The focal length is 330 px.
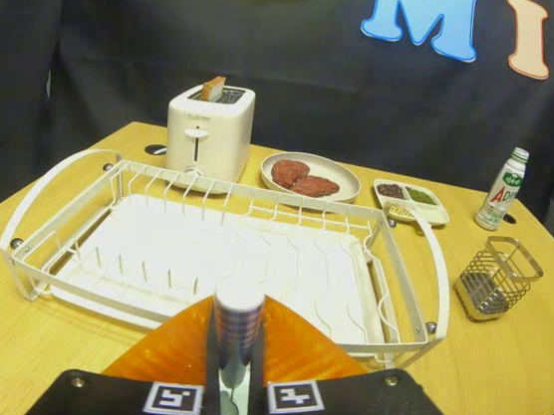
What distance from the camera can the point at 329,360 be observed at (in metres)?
0.097

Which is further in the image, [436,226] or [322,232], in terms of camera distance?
[436,226]

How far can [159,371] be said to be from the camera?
8.6cm

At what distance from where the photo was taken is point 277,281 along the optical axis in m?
0.394

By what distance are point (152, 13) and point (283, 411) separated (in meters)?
0.973

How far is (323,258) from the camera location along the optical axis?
1.464 ft

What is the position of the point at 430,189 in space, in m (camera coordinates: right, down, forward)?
(0.379, -0.040, 0.740)

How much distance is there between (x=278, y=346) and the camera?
10.7 centimetres

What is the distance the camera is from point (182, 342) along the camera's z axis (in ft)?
0.342

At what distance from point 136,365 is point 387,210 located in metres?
0.566

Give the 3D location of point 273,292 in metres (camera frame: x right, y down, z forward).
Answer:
(-0.002, 0.115, 0.375)

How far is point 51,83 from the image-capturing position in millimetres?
800

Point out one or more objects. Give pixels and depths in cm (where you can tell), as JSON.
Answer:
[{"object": "plate", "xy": [231, 352]}, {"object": "basket", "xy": [497, 278]}, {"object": "small bottle", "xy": [501, 190], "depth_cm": 55.7}, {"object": "dish rack", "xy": [222, 253], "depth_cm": 42.2}, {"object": "white toaster", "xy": [210, 129], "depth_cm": 47.6}, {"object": "small divided tray", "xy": [410, 200], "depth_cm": 64.3}]

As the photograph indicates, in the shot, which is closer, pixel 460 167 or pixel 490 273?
pixel 490 273

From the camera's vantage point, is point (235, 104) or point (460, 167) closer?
point (235, 104)

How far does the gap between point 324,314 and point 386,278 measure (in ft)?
0.417

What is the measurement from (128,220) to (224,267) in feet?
0.540

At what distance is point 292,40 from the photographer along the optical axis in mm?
747
